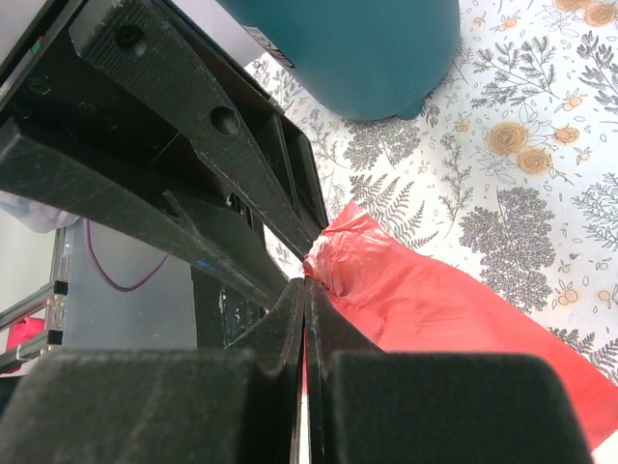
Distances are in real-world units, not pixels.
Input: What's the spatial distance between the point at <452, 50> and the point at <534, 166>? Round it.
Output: roughly 17 centimetres
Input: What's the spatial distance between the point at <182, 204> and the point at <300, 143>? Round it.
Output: roughly 7 centimetres
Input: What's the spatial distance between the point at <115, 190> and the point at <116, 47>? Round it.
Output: roughly 4 centimetres
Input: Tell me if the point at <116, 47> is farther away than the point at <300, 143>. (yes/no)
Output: no
